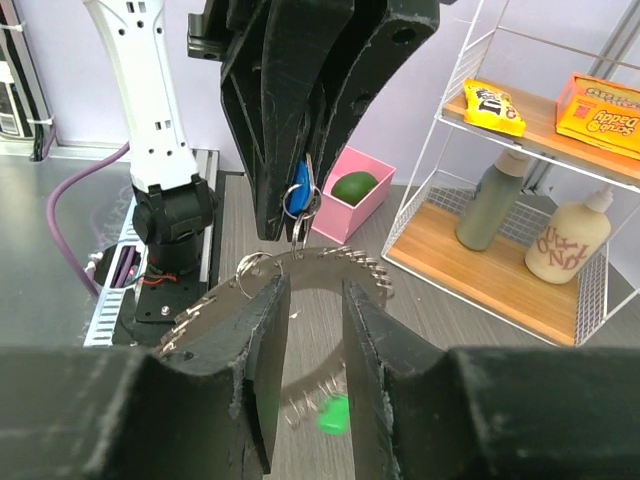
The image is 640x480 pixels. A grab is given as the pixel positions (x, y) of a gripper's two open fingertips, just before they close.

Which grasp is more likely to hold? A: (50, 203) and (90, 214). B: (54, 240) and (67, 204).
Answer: A

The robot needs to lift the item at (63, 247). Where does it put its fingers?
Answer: [[57, 204], [84, 210]]

